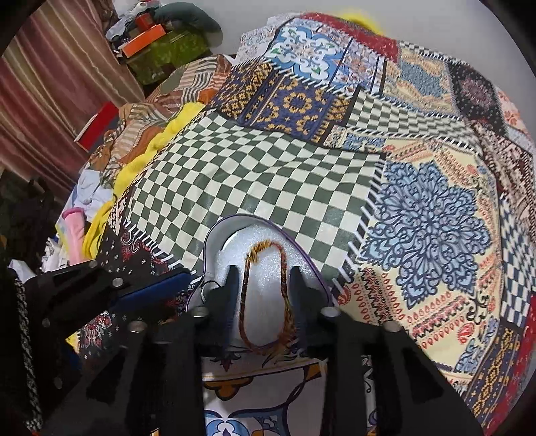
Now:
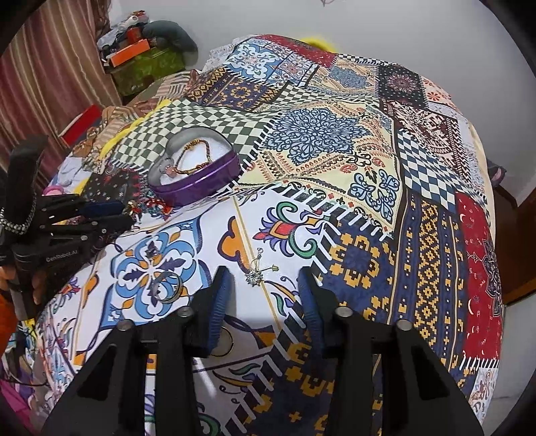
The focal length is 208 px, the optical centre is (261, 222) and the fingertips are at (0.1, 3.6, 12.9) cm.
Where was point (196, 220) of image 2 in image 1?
[281, 414]
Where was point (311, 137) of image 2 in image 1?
[426, 238]
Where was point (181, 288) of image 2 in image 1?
out of view
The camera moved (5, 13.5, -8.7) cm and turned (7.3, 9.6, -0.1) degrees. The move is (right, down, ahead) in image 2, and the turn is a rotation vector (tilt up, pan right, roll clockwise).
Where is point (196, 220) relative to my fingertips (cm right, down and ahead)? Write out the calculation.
Match in image 1: (281, 414)
Lens distortion: too large to triangulate
Estimated depth ≈ 15.9 cm
Right of the camera = (x - centre x) * depth / focal length = (196 - 261) * 15.9 / 208 = -5.0 cm
Down from the camera = (y - centre y) * depth / focal length = (220 - 222) * 15.9 / 208 = -0.2 cm
Offset = (right, down, depth) - fingertips = (-5.0, -0.2, 15.9) - (0.1, 3.6, 12.9) = (-5.1, -3.8, 3.0) cm
Would the fingertips close on that exact spot? no
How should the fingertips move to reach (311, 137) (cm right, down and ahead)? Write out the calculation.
Match in image 1: (426, 238)
Lens distortion: too large to triangulate
Estimated depth ≈ 23.5 cm
Right of the camera ≈ 6.2 cm
Down from the camera ≈ -10.4 cm
Offset = (right, down, depth) - fingertips = (6.2, -10.4, 23.5) - (0.1, 3.6, 12.9) = (6.1, -14.0, 10.6) cm
Would the fingertips close on that exact spot? no
